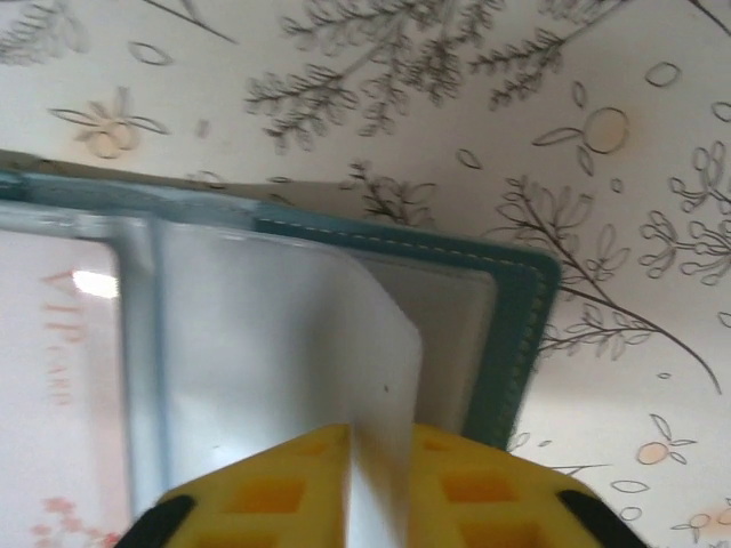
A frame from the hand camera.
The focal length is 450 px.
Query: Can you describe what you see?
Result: A teal card holder with stitched edges lies open on a white surface patterned with branches and leaves, with a pale pinkish card in a clear sleeve on the left and yellow gripper fingers at a translucent sleeve page.
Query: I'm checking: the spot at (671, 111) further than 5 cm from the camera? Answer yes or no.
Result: Yes.
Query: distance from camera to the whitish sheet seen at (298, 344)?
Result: 9.6 cm.
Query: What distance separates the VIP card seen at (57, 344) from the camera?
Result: 8.8 cm.
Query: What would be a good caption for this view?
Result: Yellow gripper fingers turn a clear page in a teal card holder.
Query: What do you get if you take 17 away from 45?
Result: 28
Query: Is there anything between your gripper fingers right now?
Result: Yes, a translucent plastic sleeve page appears to be pinched between my yellow fingers.
